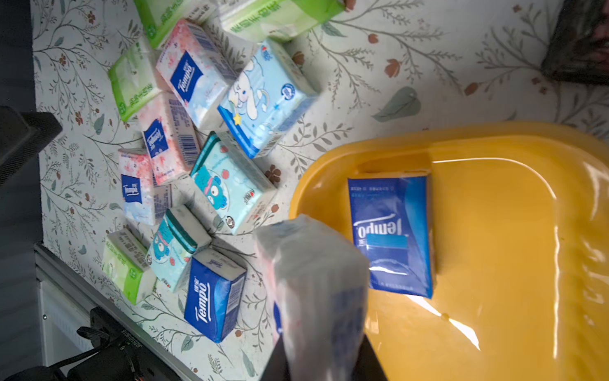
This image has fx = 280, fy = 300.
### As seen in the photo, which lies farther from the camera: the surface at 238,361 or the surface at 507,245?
the surface at 238,361

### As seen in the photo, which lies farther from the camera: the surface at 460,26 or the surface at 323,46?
the surface at 323,46

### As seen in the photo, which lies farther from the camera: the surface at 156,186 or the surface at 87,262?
the surface at 87,262

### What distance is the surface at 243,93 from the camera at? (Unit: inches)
9.0 in

